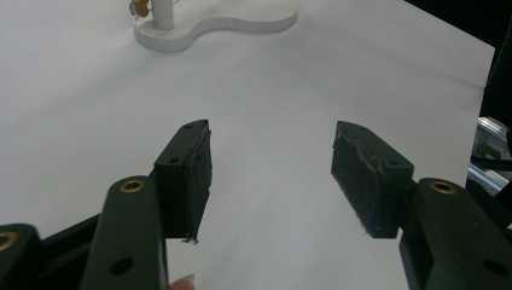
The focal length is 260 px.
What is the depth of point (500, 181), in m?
1.096
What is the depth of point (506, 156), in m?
1.272
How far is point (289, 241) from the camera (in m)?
0.185
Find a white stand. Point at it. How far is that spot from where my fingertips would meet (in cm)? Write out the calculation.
Where the fingertips would meet: pixel (267, 133), depth ≈ 10.8 cm
White stand: pixel (255, 16), depth ≈ 31.9 cm
Ahead = object depth − fingertip depth = 31.9 − 10.8 = 21.1 cm
Right of the fingertips ≈ -0.6 cm
Down from the fingertips ≈ -15.3 cm
Distance = √(ahead² + right² + down²) = √(21.1² + (-0.6)² + (-15.3)²) = 26.1 cm
